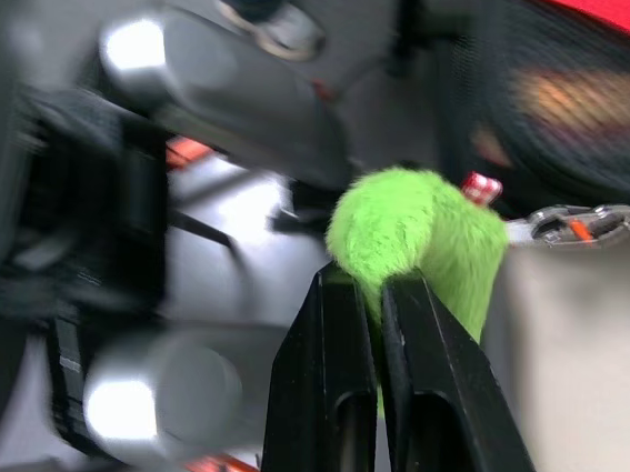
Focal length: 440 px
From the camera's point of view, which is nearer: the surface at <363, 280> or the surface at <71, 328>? The surface at <363, 280>
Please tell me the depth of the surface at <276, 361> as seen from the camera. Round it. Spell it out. Three inches
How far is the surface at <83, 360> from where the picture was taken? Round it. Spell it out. Eleven inches
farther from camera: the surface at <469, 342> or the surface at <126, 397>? The surface at <126, 397>
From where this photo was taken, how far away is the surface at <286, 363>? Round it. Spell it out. Three inches
